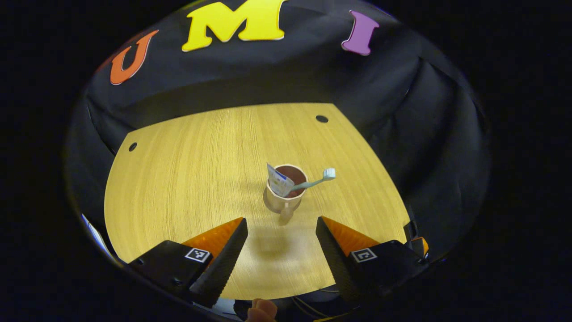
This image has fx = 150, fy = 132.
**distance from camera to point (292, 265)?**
That's 189 mm.

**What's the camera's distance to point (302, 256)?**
Approximately 200 mm.

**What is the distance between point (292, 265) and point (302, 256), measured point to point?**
Roughly 26 mm.

